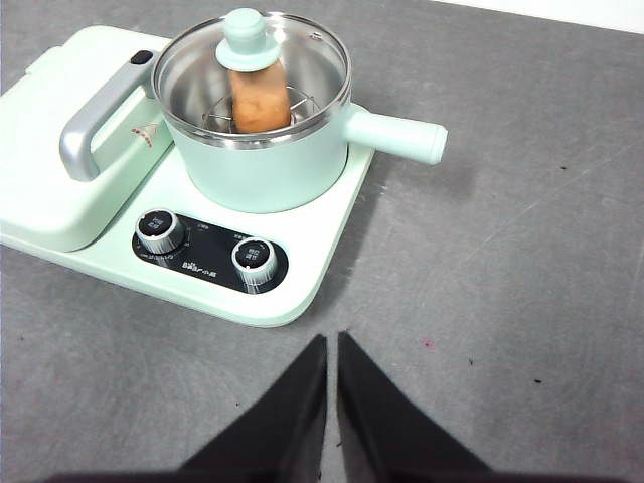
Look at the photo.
Input: what is distance between the grey counter located at (523, 253) and the steamer located at (268, 161)
A) 260 millimeters B) 119 millimeters
Output: A
Input: Where along the depth axis is the grey counter located at (523, 253), counting from the camera?
A) 310 millimeters B) 435 millimeters
Output: B
Input: Find the depth of the steamer located at (268, 161).
A) 122 millimeters B) 342 millimeters C) 205 millimeters
Output: B
Input: what depth is the surface at (416, 259) at
A) 1278 millimeters B) 744 millimeters C) 433 millimeters D) 252 millimeters
Output: C
Input: Does the potato located at (259, 99) sit beyond the 170 millimeters mark from the camera?
A) No B) Yes
Output: B
Input: From this vantage point, how far off is the surface at (102, 228)?
A) 815 millimeters B) 1746 millimeters C) 380 millimeters
Output: C
Input: Give the depth of the surface at (365, 419) relative to the camera.
A) 330 millimeters B) 162 millimeters C) 80 millimeters D) 39 millimeters
Output: C
